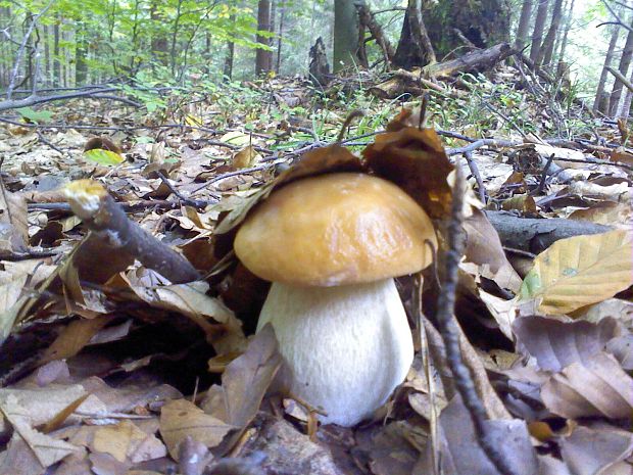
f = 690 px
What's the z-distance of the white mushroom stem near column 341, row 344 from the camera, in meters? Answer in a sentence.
In this image, the depth of the white mushroom stem near column 341, row 344 is roughly 0.327 m.
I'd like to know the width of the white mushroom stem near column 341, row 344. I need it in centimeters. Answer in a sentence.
The white mushroom stem near column 341, row 344 is approximately 7.1 cm in width.
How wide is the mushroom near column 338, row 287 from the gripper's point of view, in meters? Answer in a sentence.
Side to side, the width of the mushroom near column 338, row 287 is about 0.074 m.
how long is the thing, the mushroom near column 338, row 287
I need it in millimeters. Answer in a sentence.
Along its longest axis, the mushroom near column 338, row 287 measures 112 mm.
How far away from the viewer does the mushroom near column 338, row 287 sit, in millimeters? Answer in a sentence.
In this image, the depth of the mushroom near column 338, row 287 is roughly 321 mm.
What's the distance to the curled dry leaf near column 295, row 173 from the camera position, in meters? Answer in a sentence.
The curled dry leaf near column 295, row 173 appears at a camera distance of 0.316 m.
